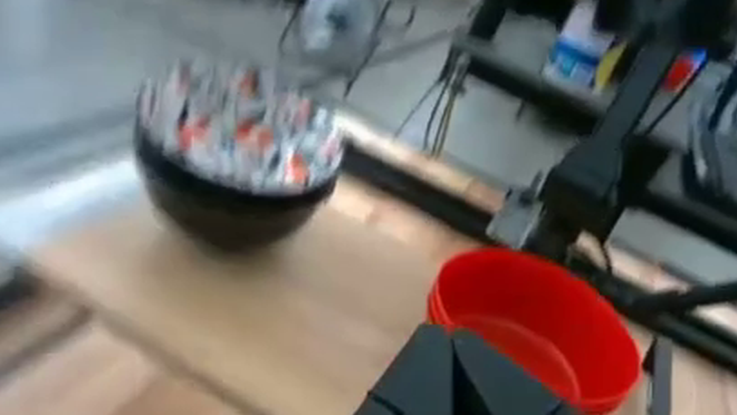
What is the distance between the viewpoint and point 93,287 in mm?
389

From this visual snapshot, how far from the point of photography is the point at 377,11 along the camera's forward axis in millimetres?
3175

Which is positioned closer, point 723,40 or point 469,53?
point 723,40

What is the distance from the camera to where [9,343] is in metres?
0.460

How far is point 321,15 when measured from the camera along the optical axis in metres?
3.285

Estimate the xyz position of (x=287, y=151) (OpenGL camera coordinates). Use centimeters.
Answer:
(-5.5, 3.8, -41.2)

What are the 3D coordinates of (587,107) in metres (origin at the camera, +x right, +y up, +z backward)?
(0.424, 0.192, -1.125)

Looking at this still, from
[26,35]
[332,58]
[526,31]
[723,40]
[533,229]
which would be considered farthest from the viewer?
[332,58]

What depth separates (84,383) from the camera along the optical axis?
0.451 meters

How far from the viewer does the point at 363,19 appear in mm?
3200

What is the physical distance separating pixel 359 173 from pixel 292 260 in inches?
14.87

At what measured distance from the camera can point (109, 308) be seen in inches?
14.82

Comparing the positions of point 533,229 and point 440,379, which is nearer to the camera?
point 440,379

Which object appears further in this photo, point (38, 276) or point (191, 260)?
point (191, 260)

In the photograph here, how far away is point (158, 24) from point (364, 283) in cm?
292.6

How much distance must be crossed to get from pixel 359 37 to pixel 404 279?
9.456ft

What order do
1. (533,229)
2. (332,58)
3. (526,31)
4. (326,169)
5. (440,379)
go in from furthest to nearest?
(332,58) → (526,31) → (533,229) → (326,169) → (440,379)

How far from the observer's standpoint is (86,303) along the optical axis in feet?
1.223

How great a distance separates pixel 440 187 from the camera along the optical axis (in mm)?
884

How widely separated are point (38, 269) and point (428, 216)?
53.1 cm

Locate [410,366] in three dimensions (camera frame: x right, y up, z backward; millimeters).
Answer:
(6, -23, -84)

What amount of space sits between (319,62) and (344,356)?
303.9 cm

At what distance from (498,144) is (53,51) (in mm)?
1917
